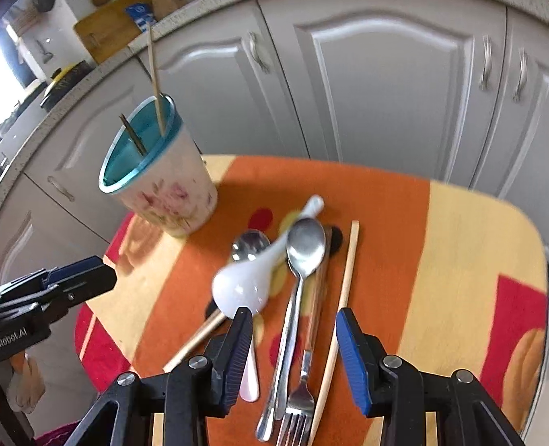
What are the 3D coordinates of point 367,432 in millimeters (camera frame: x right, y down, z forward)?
(68, 155, 126)

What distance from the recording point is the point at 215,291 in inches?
8.64

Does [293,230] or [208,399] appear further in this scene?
[293,230]

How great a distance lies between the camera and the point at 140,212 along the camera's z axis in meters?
0.247

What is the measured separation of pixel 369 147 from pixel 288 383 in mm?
542

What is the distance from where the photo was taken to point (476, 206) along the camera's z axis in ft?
0.648

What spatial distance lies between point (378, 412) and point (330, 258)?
0.557 feet

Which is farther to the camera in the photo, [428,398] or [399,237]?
[399,237]

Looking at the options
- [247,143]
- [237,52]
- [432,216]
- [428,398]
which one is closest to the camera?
[428,398]

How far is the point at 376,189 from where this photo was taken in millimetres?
248

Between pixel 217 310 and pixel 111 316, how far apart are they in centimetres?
18.5

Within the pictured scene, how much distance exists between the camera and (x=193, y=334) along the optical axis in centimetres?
22.0

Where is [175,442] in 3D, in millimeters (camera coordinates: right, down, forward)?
(-26, 52, 39)

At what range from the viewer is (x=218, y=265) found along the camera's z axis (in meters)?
0.258

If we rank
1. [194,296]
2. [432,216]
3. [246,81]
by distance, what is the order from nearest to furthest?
1. [432,216]
2. [194,296]
3. [246,81]

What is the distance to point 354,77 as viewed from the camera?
41.5 centimetres

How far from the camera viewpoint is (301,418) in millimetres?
148

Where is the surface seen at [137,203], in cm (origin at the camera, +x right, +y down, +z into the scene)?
(-14.2, -2.3, 23.0)

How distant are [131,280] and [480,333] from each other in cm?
40.0

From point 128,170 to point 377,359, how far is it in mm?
319

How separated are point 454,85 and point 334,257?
0.404 metres

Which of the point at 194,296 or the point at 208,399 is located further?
the point at 194,296

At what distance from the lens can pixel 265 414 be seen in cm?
15.7
